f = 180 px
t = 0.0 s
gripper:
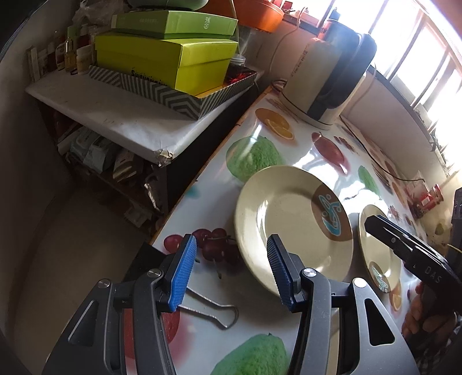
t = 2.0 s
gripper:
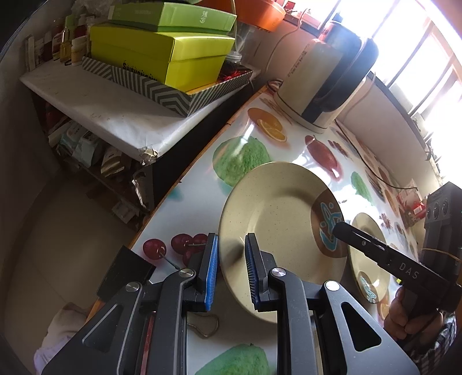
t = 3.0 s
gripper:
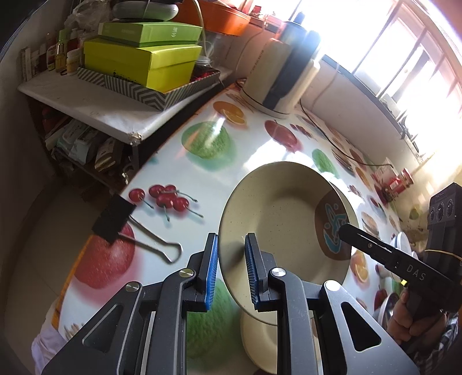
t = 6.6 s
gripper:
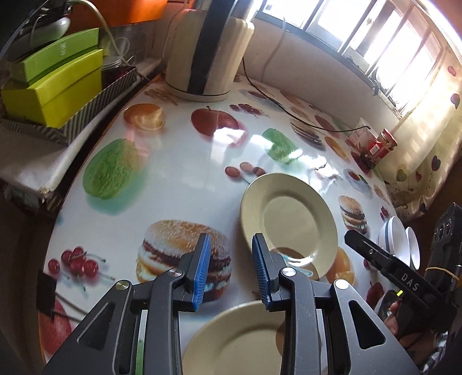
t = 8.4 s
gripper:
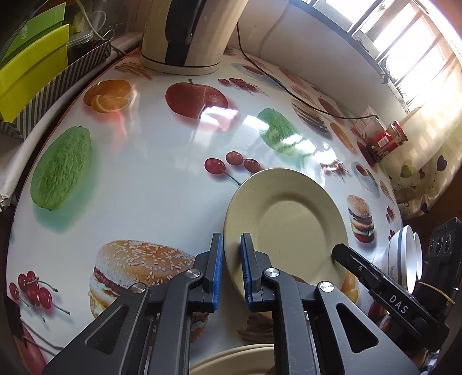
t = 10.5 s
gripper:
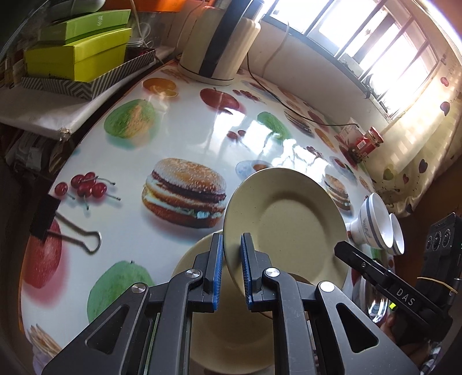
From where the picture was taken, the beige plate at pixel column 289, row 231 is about 15.5 centimetres away.
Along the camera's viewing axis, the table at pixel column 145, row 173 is 18.2 centimetres out.
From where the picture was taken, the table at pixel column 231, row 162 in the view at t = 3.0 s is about 25.5 centimetres away.
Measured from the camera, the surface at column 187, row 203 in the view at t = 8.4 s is 14.4 centimetres away.
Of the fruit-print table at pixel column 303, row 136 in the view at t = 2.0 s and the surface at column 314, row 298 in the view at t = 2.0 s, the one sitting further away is the fruit-print table at pixel column 303, row 136 in the view at t = 2.0 s.
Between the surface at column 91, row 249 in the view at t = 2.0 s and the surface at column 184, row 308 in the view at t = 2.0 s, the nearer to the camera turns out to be the surface at column 184, row 308 in the view at t = 2.0 s.
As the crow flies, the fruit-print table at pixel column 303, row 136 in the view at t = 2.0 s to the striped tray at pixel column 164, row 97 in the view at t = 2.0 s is 24.7 centimetres.
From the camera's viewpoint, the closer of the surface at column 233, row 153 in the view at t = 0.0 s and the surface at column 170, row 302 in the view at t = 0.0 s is the surface at column 170, row 302 in the view at t = 0.0 s.
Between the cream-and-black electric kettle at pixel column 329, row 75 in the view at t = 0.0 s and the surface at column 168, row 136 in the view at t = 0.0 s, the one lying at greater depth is the cream-and-black electric kettle at pixel column 329, row 75 in the view at t = 0.0 s.
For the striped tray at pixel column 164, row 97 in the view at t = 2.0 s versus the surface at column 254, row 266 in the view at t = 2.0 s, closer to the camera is the surface at column 254, row 266 in the view at t = 2.0 s.
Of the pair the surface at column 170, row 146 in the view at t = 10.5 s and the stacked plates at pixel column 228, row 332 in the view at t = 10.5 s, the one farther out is the surface at column 170, row 146 in the view at t = 10.5 s.
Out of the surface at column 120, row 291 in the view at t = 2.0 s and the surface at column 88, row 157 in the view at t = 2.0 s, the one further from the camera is the surface at column 88, row 157 in the view at t = 2.0 s.
